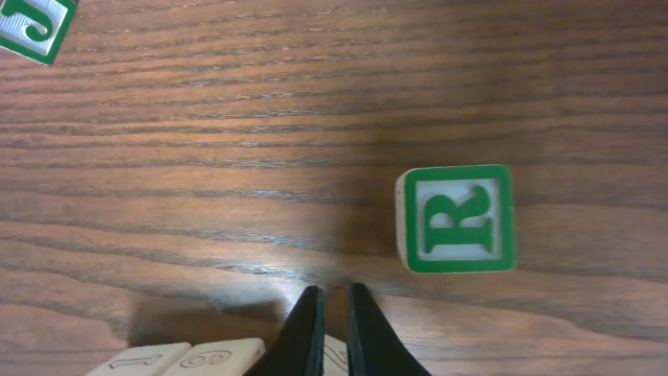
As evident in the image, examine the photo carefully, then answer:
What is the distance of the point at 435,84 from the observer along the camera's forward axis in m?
0.128

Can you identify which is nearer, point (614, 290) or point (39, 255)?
point (614, 290)

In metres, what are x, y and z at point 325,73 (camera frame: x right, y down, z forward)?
(-0.002, -0.044, 0.133)

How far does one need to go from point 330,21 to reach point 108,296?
0.145 meters

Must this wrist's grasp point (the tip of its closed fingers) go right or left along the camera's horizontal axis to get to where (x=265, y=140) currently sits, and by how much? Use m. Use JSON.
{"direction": "left", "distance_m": 0.026}

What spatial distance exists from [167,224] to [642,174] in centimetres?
17.9

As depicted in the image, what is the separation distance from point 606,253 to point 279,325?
123mm

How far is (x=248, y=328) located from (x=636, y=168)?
0.154m

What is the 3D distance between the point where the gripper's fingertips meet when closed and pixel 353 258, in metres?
0.036

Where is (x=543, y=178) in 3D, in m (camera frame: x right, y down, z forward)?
(0.077, -0.003, 0.122)

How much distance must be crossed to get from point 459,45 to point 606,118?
59 millimetres

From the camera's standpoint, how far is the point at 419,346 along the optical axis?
0.125 metres

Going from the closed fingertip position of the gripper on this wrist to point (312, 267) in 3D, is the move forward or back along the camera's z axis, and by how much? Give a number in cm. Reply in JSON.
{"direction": "forward", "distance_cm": 3.6}

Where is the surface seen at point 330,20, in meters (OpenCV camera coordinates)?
(0.000, -0.066, 0.133)

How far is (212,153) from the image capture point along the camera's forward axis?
0.137 metres

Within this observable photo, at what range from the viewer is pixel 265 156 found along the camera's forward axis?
0.135 m

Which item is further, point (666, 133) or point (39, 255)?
point (39, 255)

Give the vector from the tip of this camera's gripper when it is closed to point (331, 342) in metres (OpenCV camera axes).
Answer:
(0.000, 0.024, 0.034)

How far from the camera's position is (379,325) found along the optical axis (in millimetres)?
73

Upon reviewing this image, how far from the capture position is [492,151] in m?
0.125

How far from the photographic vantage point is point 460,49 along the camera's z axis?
127mm

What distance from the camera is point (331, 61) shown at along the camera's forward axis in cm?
13.3

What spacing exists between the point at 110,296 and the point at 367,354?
12.8 centimetres

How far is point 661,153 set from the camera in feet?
0.387

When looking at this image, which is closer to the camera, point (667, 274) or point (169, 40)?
point (667, 274)
